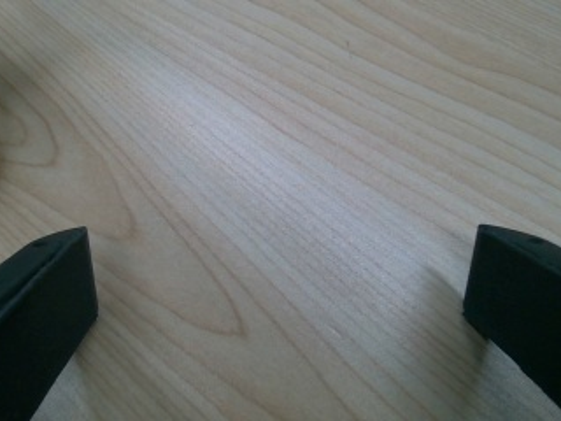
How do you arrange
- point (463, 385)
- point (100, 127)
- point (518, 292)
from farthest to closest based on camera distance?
point (100, 127) > point (463, 385) > point (518, 292)

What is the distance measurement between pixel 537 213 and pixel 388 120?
0.054 metres

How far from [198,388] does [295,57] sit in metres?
0.118

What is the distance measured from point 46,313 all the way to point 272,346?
0.055 metres

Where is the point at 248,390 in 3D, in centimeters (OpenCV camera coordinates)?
(-0.8, 4.4, 9.3)

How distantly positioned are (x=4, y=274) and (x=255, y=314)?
0.197 ft

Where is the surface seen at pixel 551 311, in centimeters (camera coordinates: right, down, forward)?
(4.6, 1.7, 7.0)

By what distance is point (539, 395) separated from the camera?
3.92 inches

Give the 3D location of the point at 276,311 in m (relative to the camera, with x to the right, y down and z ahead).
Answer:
(-0.001, 0.027, 0.102)

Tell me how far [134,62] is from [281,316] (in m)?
0.107

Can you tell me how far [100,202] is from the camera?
4.39 inches

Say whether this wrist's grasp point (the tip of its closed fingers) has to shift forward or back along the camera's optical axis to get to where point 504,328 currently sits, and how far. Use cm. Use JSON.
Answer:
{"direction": "back", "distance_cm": 3.2}

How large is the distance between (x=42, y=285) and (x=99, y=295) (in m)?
0.042

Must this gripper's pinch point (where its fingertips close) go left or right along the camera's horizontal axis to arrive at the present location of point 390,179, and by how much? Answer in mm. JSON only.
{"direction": "right", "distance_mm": 36}

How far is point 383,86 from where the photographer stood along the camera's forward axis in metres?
0.142

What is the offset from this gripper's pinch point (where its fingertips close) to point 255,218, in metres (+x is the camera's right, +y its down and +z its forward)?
(-0.006, -0.004, 0.001)

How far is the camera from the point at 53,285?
63mm

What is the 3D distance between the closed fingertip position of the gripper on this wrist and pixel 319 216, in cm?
1.4

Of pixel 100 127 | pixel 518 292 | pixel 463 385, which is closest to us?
pixel 518 292

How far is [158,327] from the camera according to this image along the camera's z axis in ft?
0.319

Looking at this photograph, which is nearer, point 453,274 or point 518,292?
point 518,292

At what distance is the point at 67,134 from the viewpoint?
0.122 meters

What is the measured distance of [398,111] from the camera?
0.138 meters

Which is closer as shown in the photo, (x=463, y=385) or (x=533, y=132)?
(x=463, y=385)

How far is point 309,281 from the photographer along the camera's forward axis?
0.351 ft

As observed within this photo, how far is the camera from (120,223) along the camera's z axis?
10.9 centimetres

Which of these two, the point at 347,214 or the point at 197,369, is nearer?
the point at 197,369
